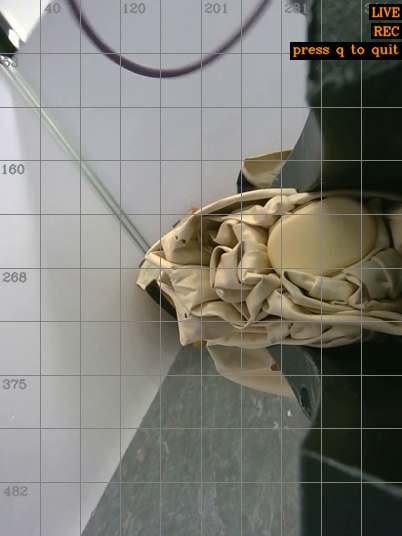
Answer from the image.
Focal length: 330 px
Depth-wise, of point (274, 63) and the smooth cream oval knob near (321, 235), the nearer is the smooth cream oval knob near (321, 235).
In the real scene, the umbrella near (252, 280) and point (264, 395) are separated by 46.5 cm, point to point.
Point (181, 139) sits 87.2 cm from the camera.
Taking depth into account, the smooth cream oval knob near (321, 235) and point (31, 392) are 63.2 cm apart.
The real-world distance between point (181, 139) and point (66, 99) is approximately 35.2 cm.
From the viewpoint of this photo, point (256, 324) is 9.0 cm away.
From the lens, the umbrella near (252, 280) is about 8.5 cm away.
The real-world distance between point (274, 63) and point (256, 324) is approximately 82.3 cm.
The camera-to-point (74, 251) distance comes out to 80.8 cm.
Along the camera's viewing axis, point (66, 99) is 91.3 cm out.
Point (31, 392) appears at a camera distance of 56.7 cm.
